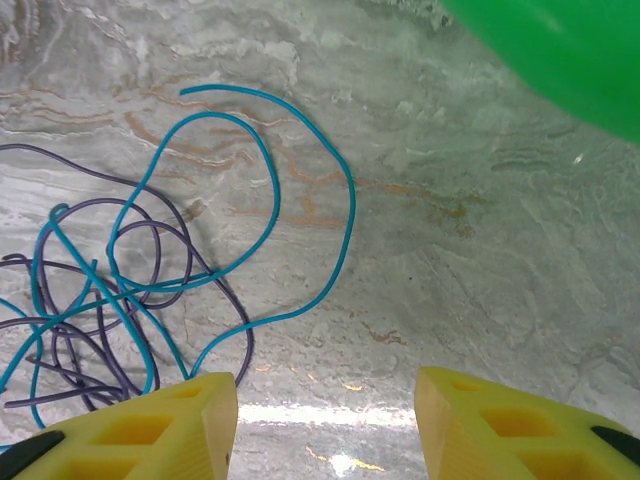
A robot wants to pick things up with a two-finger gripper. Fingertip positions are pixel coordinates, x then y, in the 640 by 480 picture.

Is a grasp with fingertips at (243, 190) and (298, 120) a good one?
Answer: No

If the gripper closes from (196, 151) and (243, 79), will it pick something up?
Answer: Yes

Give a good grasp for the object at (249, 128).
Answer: [[222, 78], [226, 175]]

